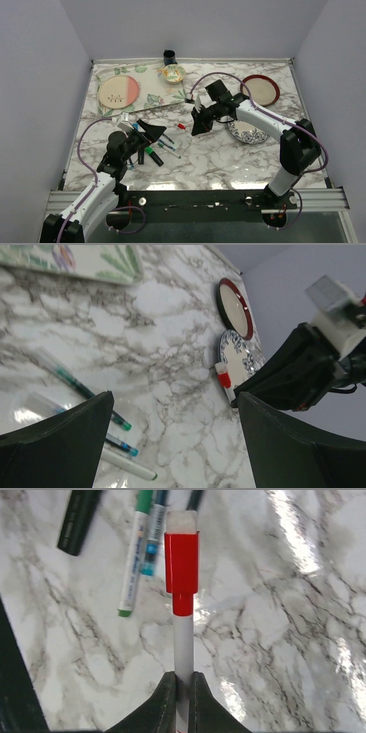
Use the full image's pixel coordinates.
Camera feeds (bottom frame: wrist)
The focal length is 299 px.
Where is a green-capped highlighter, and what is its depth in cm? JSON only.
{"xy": [86, 497], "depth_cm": 26.3}
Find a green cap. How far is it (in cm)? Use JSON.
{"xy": [145, 493], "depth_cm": 25.0}
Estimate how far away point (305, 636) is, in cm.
23.1
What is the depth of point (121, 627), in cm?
28.1
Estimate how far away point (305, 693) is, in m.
0.236
